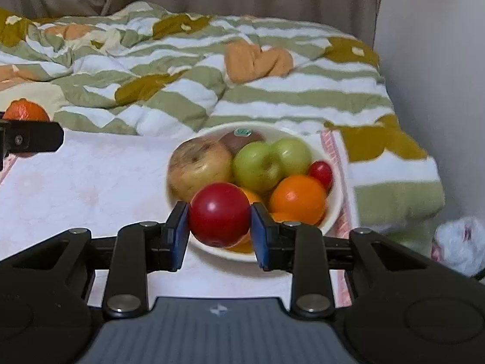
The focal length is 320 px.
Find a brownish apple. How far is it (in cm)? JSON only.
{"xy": [200, 165], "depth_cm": 32.6}
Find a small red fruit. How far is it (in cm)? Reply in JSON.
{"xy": [321, 172], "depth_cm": 33.9}
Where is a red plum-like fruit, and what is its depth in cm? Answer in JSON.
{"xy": [220, 220], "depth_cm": 13.0}
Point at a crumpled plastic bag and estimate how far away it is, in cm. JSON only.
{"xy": [460, 243], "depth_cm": 54.9}
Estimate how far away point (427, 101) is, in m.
0.841
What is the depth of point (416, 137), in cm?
91.5
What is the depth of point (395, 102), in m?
1.081
